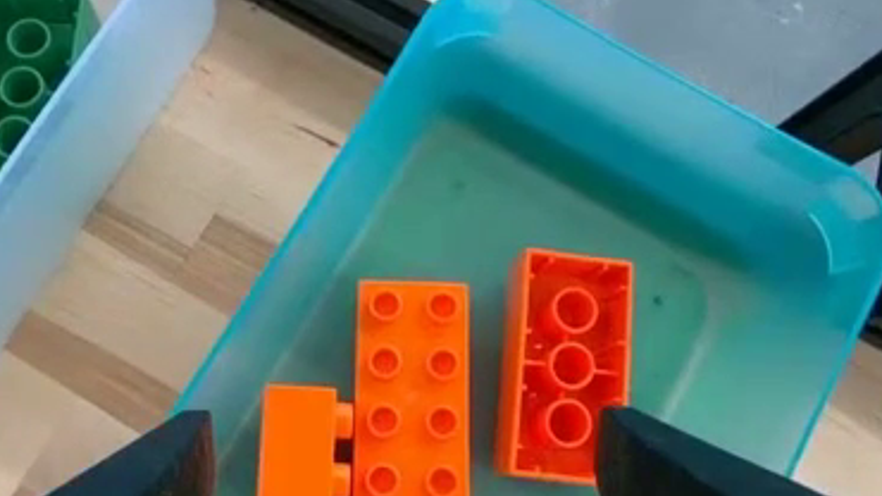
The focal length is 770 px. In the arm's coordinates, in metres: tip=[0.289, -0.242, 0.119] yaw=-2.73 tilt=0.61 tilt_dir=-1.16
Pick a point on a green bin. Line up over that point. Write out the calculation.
Green bin: pixel (661, 103)
Going straight down, the gripper lands at: (377, 470)
Offset right in the picture ~ 0.073 m
Offset up in the picture ~ 0.092 m
Picture right, in the arm's axes = (cos(yaw), sin(yaw)) = (cos(-2.73), sin(-2.73)) = (-0.916, -0.400)
Picture up, in the arm's axes = (-sin(yaw), cos(yaw)) = (0.400, -0.916)
Move = offset right * picture right + offset up * picture up = 0.073 * (-0.916, -0.400) + 0.092 * (0.400, -0.916) = (-0.030, -0.113) m
Target = tip + move = (0.289, -0.242) + (-0.030, -0.113) = (0.259, -0.355) m
Distance to move = sqrt((-0.030)**2 + (-0.113)**2) = 0.117 m
Lined up to begin with (within 0.02 m)? 0.117 >= 0.02, so no
